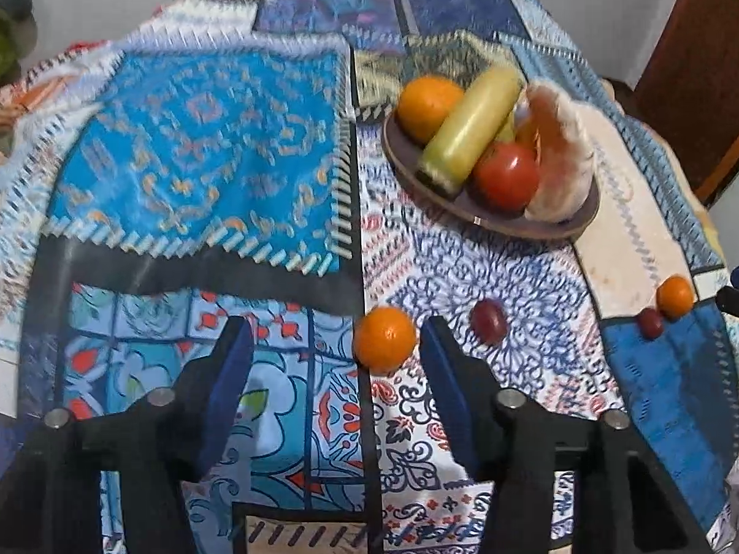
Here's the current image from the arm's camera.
Which side edge of the image, right or left, would the dark red plum reach if pushed sideways along the longest route out?
=> Left.
Hooking the dark red plum and towing it leftward across the picture would take it which way, toward the centre or away from the centre?
=> Toward the centre.
